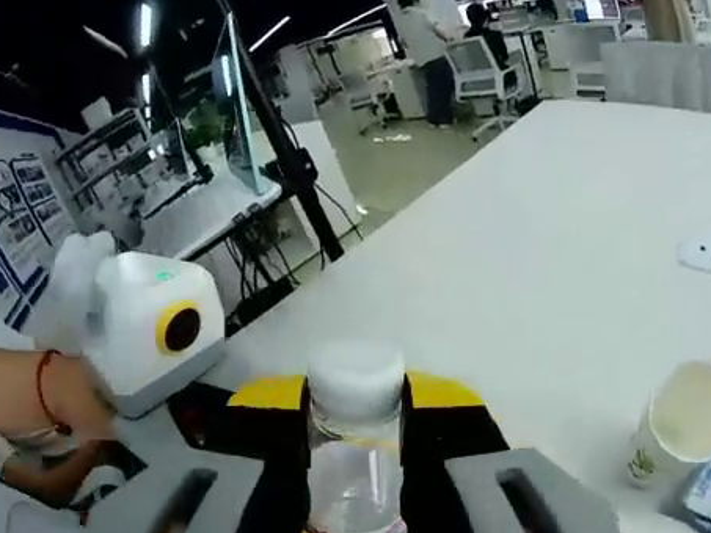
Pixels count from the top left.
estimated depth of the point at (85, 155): 3.33 metres
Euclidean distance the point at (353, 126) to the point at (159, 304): 4.80 metres
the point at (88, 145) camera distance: 3.29 metres
